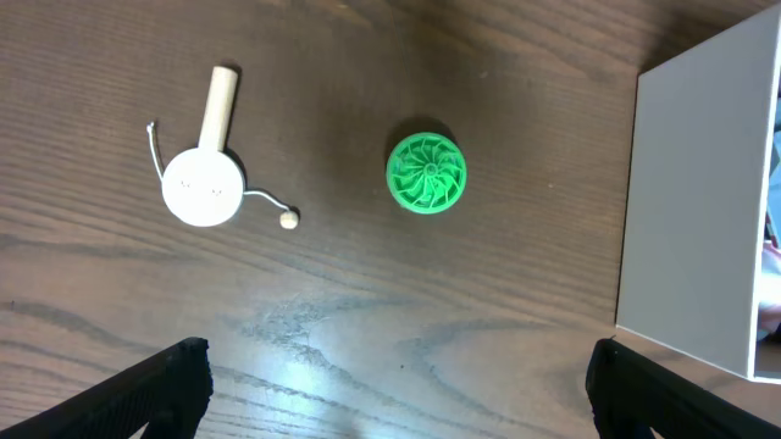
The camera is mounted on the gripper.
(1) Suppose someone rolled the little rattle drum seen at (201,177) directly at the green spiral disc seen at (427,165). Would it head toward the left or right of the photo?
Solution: right
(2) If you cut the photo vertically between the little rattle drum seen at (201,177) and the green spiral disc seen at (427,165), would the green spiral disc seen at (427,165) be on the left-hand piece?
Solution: no
